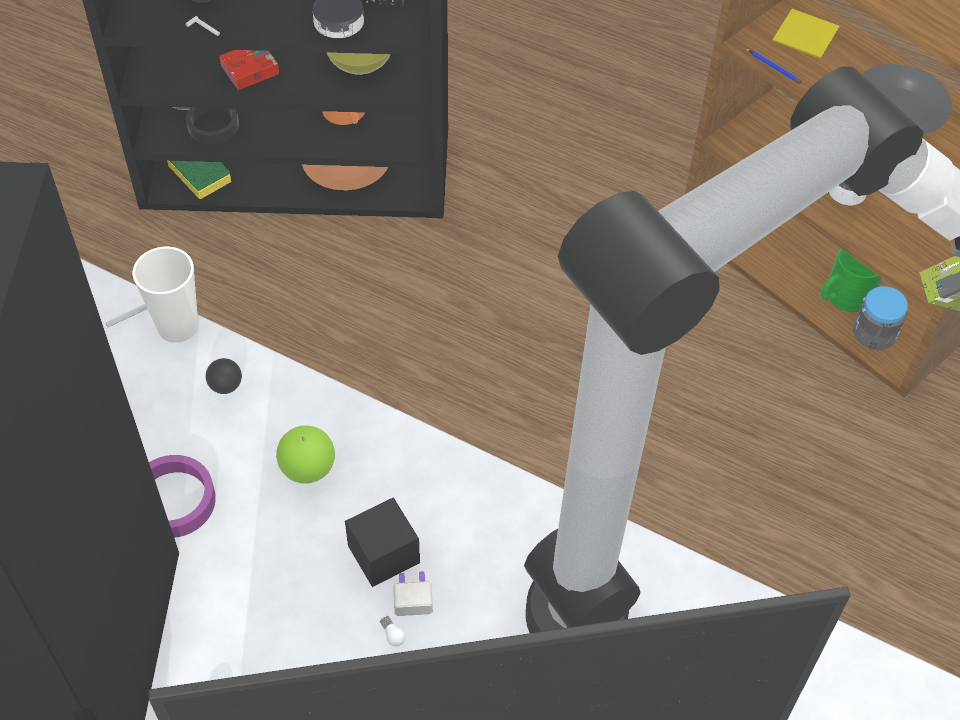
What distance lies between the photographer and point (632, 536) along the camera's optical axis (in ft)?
5.423

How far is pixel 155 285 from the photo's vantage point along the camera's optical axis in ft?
5.815

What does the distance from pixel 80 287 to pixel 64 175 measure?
1.753 metres

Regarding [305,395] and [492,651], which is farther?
[305,395]

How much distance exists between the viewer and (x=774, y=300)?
2714 millimetres

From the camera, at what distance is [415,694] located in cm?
116.8

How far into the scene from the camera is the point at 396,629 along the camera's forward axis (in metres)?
1.564

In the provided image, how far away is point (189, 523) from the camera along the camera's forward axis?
163.0cm

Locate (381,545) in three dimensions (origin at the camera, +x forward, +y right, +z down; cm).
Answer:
(157.5, -10.6, 20.0)

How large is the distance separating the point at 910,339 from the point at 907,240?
0.801 feet

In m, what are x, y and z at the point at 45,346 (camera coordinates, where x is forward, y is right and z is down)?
(1.128, -0.335, -0.010)

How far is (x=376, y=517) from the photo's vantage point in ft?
5.231

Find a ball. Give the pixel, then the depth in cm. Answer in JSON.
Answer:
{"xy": [223, 376], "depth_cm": 172.2}

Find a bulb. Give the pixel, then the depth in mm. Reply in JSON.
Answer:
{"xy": [392, 632], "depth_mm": 1561}

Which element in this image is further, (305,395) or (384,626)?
(305,395)

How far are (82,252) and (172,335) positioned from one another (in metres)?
1.058

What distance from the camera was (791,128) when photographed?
55.48 inches

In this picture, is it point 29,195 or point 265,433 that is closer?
point 29,195

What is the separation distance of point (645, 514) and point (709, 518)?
0.107 m
